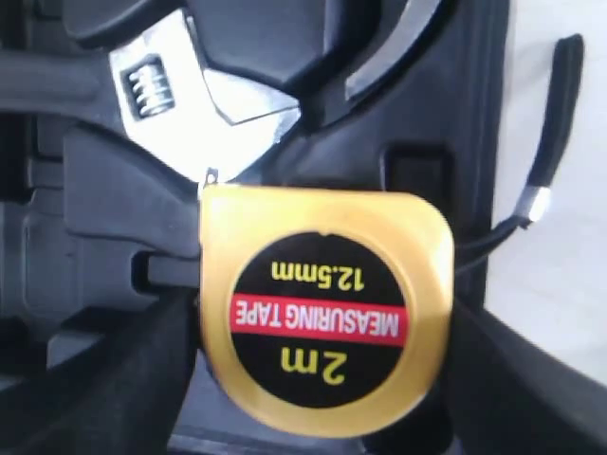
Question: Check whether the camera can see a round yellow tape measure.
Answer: yes

